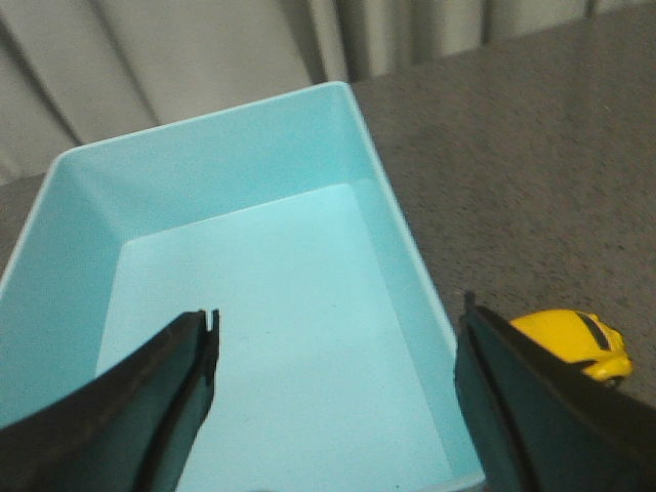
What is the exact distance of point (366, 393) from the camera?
0.314 metres

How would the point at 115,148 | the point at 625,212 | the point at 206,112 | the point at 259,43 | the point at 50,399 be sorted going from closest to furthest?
1. the point at 50,399
2. the point at 625,212
3. the point at 115,148
4. the point at 259,43
5. the point at 206,112

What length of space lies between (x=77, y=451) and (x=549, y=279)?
34.3cm

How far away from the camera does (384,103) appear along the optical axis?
563 mm

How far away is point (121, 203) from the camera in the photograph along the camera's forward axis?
0.440 meters

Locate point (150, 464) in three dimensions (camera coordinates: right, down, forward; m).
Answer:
(-0.029, 0.040, 0.084)

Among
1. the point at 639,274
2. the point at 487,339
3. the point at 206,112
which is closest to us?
the point at 487,339

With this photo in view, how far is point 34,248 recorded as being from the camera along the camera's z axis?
335 mm

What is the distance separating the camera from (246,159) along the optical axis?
433 millimetres

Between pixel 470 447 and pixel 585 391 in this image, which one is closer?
pixel 585 391

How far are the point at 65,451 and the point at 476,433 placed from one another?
0.074 meters

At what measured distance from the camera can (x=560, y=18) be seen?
2.045 feet

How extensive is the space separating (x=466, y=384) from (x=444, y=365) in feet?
0.452

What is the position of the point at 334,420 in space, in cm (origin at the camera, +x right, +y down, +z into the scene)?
(0.4, 11.9, 30.5)

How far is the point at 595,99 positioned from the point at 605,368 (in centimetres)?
32.1

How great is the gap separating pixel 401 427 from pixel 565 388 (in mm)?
240

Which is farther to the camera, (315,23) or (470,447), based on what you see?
(315,23)

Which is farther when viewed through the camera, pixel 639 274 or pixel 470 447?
pixel 639 274

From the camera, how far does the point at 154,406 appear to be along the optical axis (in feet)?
0.274

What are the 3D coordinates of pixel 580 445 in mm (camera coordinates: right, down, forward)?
(34, 30, 68)

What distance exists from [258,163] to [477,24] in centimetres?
35.4

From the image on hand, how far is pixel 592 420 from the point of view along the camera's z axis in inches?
2.61

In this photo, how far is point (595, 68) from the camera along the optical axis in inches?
20.94
